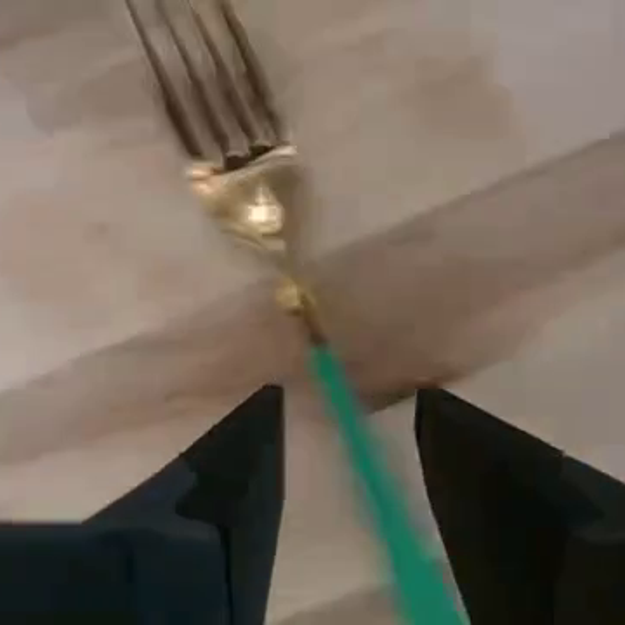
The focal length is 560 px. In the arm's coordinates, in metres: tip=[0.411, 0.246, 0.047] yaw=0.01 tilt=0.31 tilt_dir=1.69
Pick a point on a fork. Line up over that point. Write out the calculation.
Fork: pixel (271, 235)
Going straight down, the gripper lands at: (352, 383)
Error right in the image ≈ -0.022 m
Error up in the image ≈ 0.039 m
Image right, in the arm's axes = (cos(yaw), sin(yaw)) = (cos(0.01), sin(0.01)) = (1.000, 0.010)
Image up, in the arm's axes = (-sin(yaw), cos(yaw)) = (-0.010, 1.000)
Move = error right · image right + error up · image up = -0.022 · (1.000, 0.010) + 0.039 · (-0.010, 1.000) = (-0.022, 0.039) m
Goal = tip + move = (0.411, 0.246) + (-0.022, 0.039) = (0.389, 0.285) m
Distance to move = √((-0.022)² + 0.039²) = 0.045 m
Lined up to begin with (within 0.02 m)? 0.045 ≥ 0.02, so no
